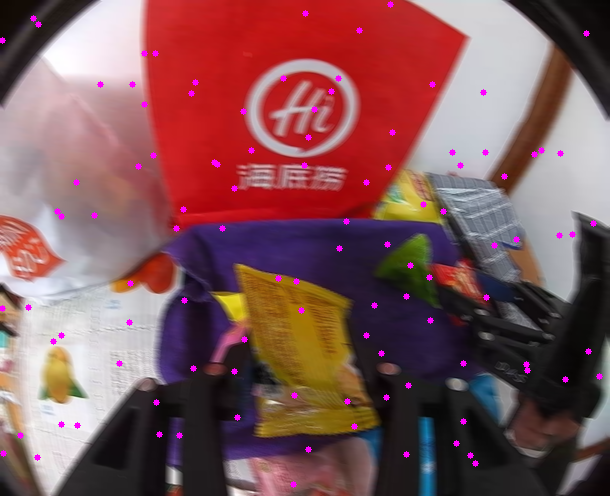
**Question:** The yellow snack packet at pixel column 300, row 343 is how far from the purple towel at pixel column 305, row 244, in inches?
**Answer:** 6.9 in

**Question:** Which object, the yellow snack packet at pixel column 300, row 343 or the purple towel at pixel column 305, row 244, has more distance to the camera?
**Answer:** the purple towel

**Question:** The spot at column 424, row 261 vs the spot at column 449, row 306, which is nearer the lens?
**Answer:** the spot at column 449, row 306

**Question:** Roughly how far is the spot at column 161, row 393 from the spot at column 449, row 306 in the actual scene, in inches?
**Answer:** 7.5 in

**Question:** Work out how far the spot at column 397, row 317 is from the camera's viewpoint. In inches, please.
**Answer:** 9.3 in

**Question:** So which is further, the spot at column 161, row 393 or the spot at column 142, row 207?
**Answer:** the spot at column 142, row 207

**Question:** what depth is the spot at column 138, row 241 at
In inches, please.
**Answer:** 7.6 in

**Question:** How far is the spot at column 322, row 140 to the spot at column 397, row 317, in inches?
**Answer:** 7.5 in

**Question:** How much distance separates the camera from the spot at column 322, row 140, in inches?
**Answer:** 6.7 in

